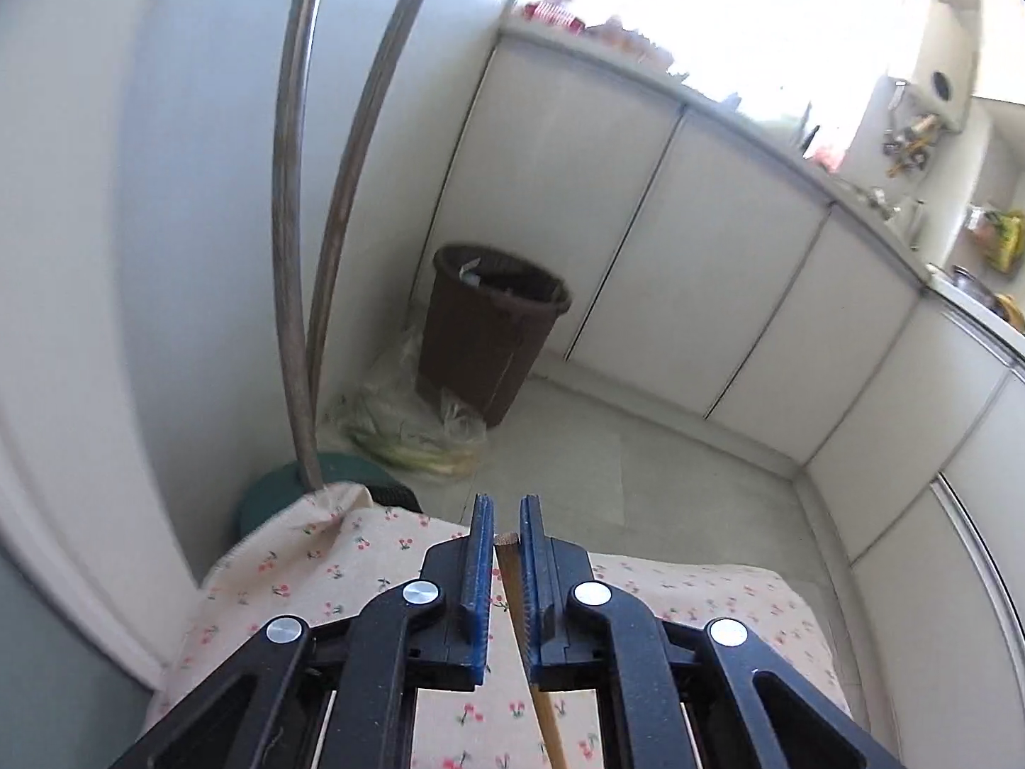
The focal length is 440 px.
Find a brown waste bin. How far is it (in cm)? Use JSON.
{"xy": [495, 308], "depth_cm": 68.3}
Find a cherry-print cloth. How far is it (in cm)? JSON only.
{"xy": [315, 551], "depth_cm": 29.4}
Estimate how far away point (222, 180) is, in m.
0.246
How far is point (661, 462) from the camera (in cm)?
99.9
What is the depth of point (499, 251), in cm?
86.1
